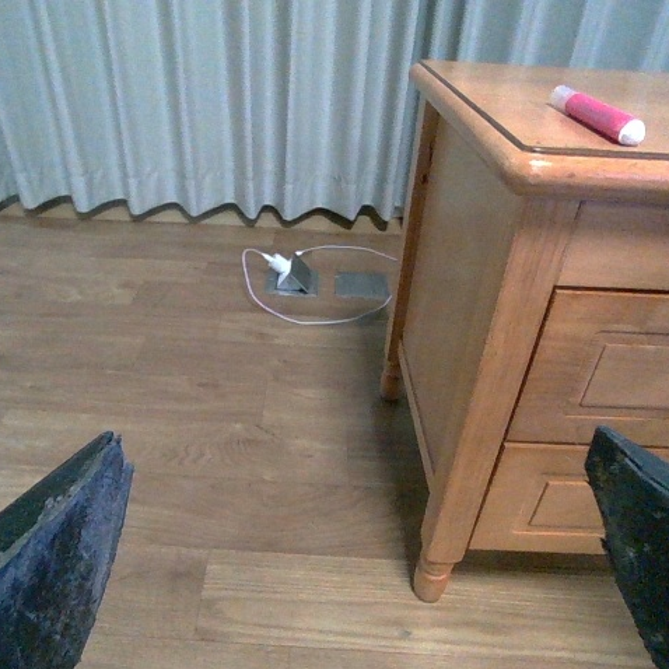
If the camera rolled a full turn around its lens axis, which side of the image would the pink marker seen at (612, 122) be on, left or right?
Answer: right
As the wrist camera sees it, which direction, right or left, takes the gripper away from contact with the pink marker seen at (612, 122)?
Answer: left
